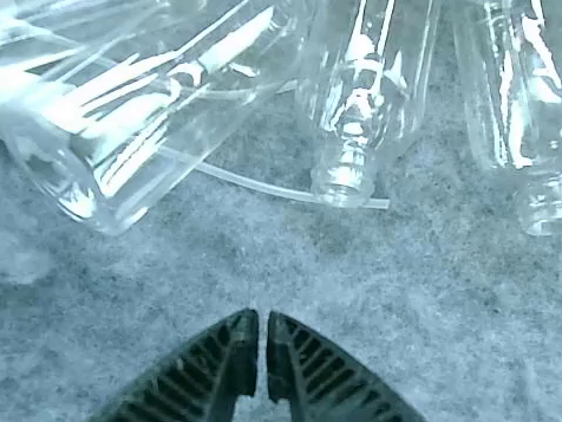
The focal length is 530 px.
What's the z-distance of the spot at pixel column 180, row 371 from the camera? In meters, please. ~0.103 m
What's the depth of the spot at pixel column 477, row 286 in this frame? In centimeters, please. ~17.4 cm
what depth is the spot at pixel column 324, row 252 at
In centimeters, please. ~17.2 cm
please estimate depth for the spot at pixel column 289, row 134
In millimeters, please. ~188 mm
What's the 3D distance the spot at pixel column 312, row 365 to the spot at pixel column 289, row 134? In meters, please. ~0.100 m
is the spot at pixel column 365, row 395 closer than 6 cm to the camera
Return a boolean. false
